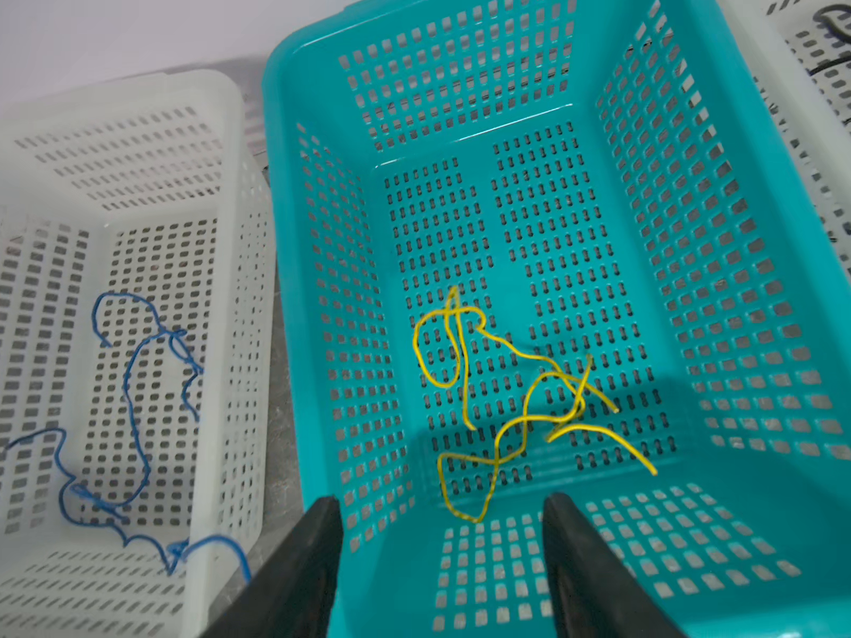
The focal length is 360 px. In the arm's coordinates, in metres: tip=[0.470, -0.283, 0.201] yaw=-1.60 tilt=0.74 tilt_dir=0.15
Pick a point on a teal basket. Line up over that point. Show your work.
Teal basket: pixel (692, 221)
Going straight down, the gripper lands at: (469, 453)
Offset right in the picture ≈ 0.139 m
Offset up in the picture ≈ 0.128 m
Picture right, in the arm's axes = (cos(yaw), sin(yaw)) = (cos(-1.60), sin(-1.60)) = (-0.029, -1.000)
Picture up, in the arm's axes = (-sin(yaw), cos(yaw)) = (1.000, -0.029)
Move = offset right × picture right + offset up × picture up = 0.139 × (-0.029, -1.000) + 0.128 × (1.000, -0.029) = (0.124, -0.143) m
New position = tip + move = (0.470, -0.283) + (0.124, -0.143) = (0.594, -0.426) m
Distance to move = √(0.124² + (-0.143)²) = 0.189 m
Lined up to begin with (within 0.02 m)? 0.189 ≥ 0.02, so no
